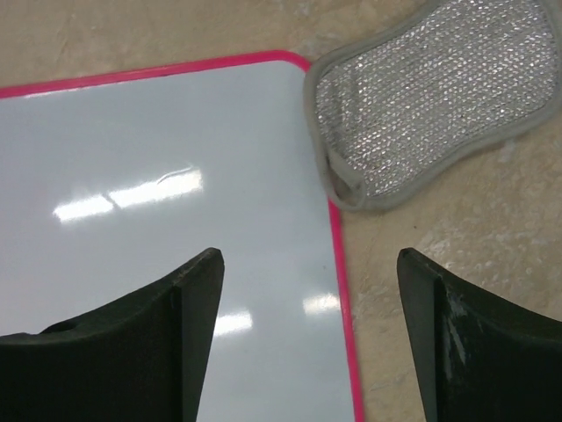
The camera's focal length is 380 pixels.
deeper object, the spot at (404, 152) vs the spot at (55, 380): The spot at (404, 152)
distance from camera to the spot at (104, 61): 23 centimetres
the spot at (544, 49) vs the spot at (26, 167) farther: The spot at (26, 167)
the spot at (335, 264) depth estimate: 23 centimetres
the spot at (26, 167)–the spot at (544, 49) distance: 30 centimetres
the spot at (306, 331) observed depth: 24 centimetres
